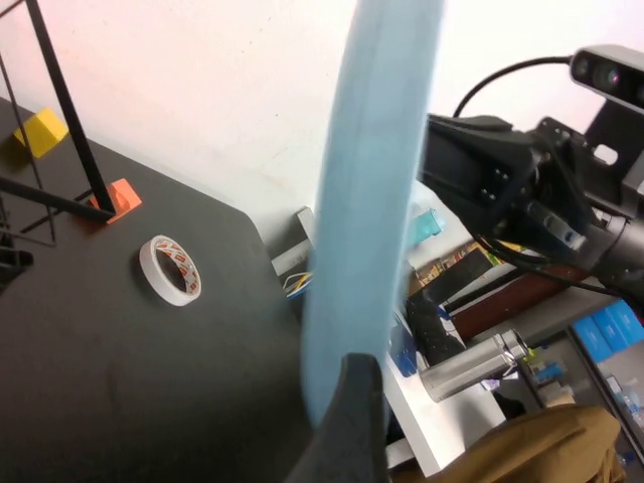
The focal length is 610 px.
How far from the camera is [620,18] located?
108.4 centimetres

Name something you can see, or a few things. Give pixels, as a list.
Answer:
- plate (372, 171)

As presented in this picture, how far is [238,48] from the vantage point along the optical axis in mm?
801

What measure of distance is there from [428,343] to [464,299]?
708 mm

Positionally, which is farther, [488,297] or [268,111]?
[488,297]

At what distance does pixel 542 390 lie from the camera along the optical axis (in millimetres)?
2492

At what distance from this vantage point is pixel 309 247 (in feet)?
4.408

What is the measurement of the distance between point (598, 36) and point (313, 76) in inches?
22.07

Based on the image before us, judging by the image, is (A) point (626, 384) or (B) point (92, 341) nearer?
(B) point (92, 341)

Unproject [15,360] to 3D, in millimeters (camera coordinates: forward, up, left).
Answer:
(510, -92, 252)

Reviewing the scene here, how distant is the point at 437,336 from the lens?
5.370 ft

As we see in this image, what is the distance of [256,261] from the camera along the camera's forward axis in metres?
1.105

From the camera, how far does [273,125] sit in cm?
97.9

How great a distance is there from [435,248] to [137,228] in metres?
1.233

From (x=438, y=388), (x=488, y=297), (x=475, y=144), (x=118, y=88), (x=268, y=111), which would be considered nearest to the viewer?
(x=475, y=144)

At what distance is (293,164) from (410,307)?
2.415 ft

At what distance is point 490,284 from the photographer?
2.246 m

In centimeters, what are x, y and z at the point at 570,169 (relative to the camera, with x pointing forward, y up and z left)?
(30.0, 4.0, -12.3)
